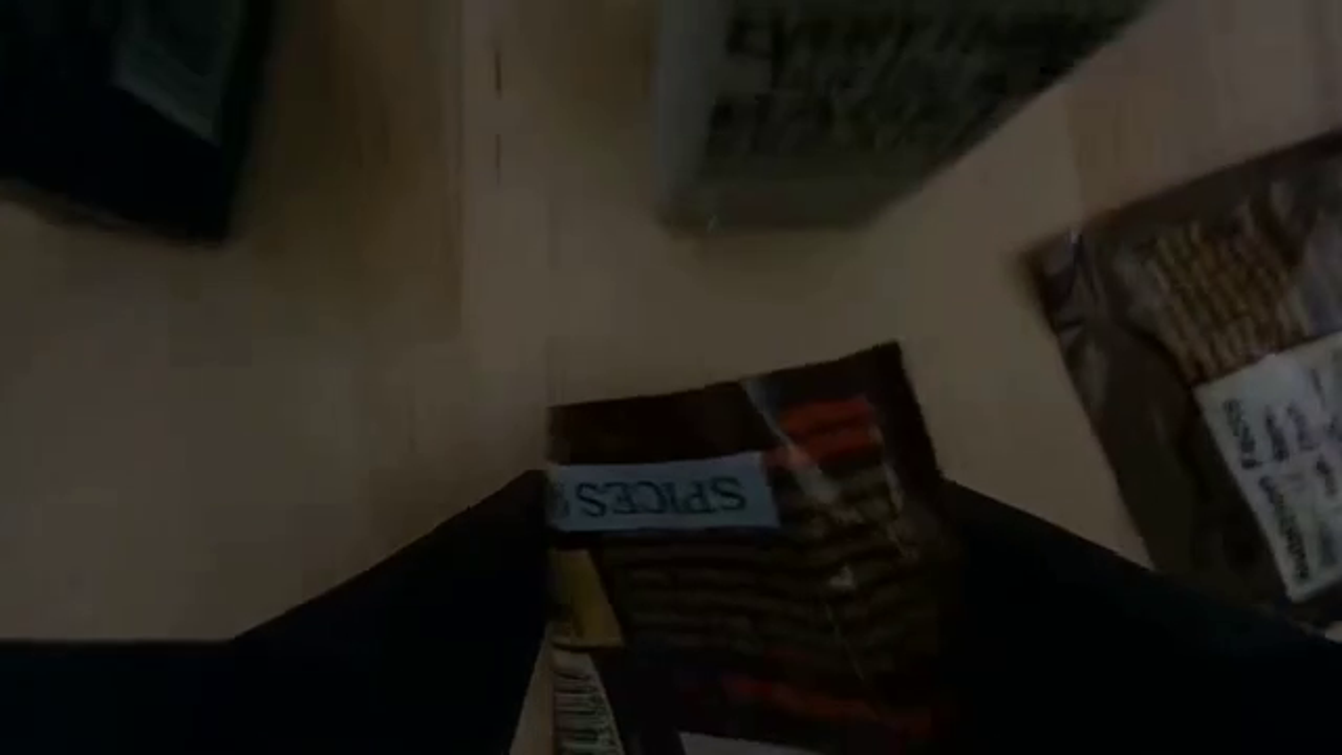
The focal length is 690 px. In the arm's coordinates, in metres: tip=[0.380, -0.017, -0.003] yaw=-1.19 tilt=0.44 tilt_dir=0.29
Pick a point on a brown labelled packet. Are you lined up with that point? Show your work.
Brown labelled packet: at (758, 554)
Going straight down, the gripper lands at: (740, 496)
Offset right in the picture ~ -0.001 m
Offset up in the picture ~ -0.005 m
Picture right, in the arm's axes = (cos(yaw), sin(yaw)) = (cos(-1.19), sin(-1.19)) = (0.372, -0.928)
Picture up, in the arm's axes = (-sin(yaw), cos(yaw)) = (0.928, 0.372)
Move = offset right * picture right + offset up * picture up = -0.001 * (0.372, -0.928) + (-0.005) * (0.928, 0.372) = (-0.005, -0.001) m
New position = tip + move = (0.380, -0.017) + (-0.005, -0.001) = (0.375, -0.018) m
Length of the move = sqrt((-0.005)**2 + (-0.001)**2) = 0.005 m
Lined up (within 0.02 m)? 0.005 < 0.02, so yes
